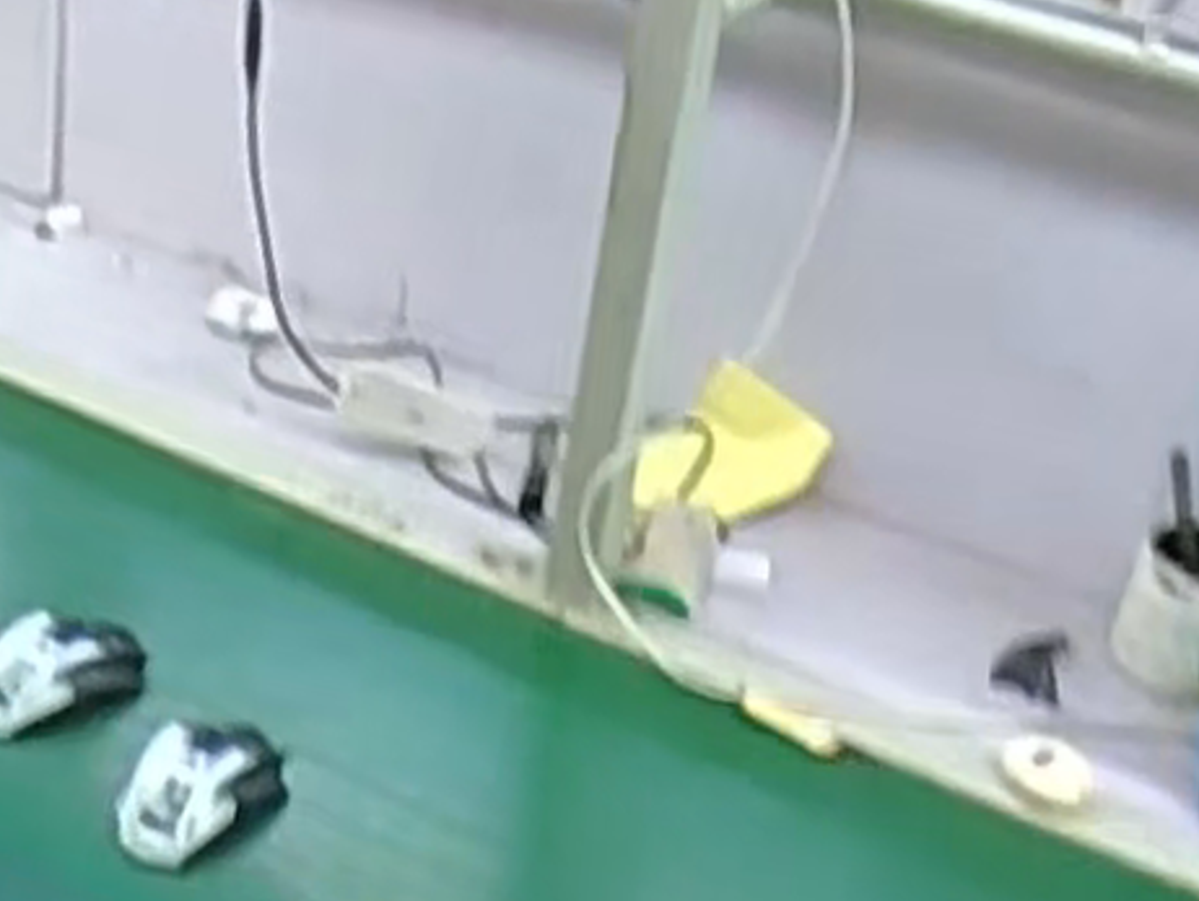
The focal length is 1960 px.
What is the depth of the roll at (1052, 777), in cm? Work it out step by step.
Edge pixels: (999, 747), (1093, 796)
Real size ≈ 6.3 cm
Size in the image = √((1093 - 999)² + (796 - 747)²) = 106 px
Distance from the camera = focal length × real size / size in the image = 1960 × 6.3 / 106 = 116.5 cm
